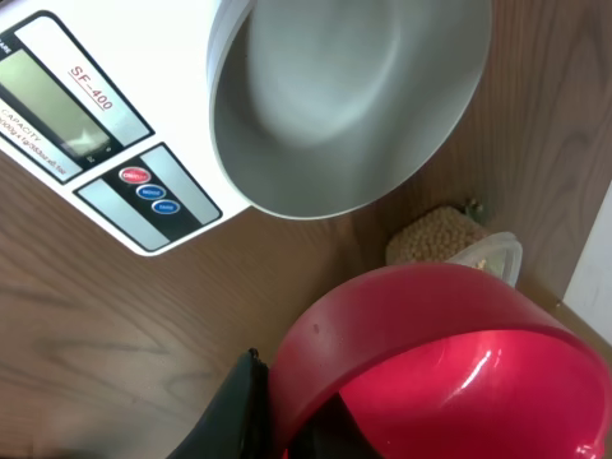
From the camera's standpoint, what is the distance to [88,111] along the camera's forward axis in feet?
0.589

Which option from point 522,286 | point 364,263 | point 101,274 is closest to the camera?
point 101,274

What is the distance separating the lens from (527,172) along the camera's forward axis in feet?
1.430

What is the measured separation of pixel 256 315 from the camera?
1.295 feet

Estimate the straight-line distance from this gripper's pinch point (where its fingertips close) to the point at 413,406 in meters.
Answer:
0.039

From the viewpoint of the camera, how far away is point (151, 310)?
1.054ft

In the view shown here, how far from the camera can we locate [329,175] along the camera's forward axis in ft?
0.696

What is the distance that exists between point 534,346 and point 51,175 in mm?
210

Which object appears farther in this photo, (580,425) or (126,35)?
(126,35)

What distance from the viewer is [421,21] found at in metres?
0.182

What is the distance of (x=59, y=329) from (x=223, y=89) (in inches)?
9.02

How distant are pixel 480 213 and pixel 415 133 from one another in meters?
0.278

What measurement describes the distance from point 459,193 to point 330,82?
243 mm

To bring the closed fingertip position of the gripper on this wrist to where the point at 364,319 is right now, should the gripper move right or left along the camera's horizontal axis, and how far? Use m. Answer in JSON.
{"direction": "right", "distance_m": 0.017}

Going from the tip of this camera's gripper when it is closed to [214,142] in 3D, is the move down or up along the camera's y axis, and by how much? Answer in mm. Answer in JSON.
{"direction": "up", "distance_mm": 64}

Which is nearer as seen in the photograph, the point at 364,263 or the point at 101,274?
the point at 101,274

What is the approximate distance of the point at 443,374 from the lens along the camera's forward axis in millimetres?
106

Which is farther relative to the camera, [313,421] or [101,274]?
[101,274]

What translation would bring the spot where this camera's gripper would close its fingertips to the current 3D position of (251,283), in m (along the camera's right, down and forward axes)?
(-0.040, 0.013, 0.261)

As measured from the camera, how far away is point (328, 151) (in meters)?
0.219

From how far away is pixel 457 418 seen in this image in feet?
0.357

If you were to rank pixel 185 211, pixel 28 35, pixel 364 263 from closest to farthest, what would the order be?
pixel 28 35 → pixel 185 211 → pixel 364 263

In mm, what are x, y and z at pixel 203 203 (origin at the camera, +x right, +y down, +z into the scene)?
(-61, -16, 244)

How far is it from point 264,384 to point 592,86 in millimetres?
426

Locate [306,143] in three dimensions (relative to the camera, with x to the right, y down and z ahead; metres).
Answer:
(0.000, -0.045, 0.216)

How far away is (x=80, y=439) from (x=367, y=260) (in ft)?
1.137

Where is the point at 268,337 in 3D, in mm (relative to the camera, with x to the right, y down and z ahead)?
(-40, 114, 435)
